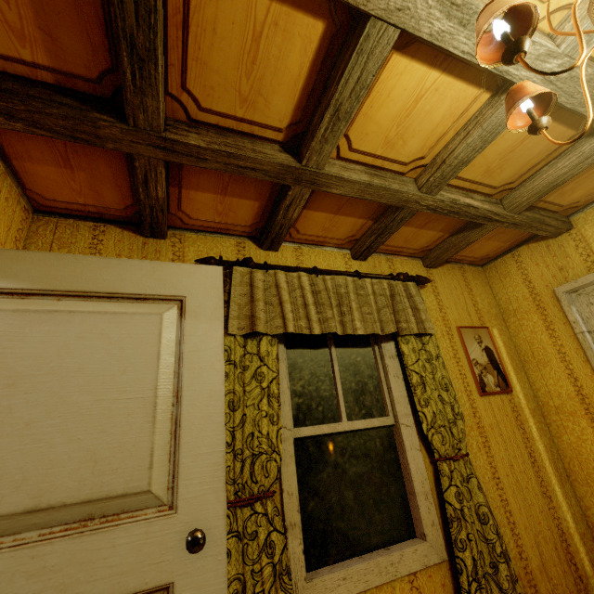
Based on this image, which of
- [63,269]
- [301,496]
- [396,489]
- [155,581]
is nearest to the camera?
[155,581]

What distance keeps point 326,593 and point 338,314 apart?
1605 millimetres

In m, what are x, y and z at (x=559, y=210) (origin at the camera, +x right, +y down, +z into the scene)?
(2.26, -0.75, 2.56)

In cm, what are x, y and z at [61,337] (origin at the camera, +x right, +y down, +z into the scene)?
(-74, 13, 94)

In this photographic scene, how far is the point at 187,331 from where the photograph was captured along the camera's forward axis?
1.08 meters

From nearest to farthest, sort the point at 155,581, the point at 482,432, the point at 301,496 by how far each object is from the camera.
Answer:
the point at 155,581, the point at 301,496, the point at 482,432

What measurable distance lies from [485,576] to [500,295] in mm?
2424

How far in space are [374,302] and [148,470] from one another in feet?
6.30

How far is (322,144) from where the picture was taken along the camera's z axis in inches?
61.3

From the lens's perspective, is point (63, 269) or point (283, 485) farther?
point (283, 485)

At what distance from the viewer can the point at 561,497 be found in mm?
2453

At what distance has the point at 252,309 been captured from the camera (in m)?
1.93

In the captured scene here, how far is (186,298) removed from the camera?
1.13 m

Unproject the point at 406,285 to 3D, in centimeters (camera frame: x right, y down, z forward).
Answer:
(95, -10, 260)

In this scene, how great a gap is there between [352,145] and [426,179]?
1.87ft

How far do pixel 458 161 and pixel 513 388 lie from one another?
221cm

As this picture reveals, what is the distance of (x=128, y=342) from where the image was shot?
3.28ft

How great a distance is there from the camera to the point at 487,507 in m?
2.04

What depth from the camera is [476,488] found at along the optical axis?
2.08m

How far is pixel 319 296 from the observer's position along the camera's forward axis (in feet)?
7.21

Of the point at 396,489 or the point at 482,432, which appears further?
the point at 482,432

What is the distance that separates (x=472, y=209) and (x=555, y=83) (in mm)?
890
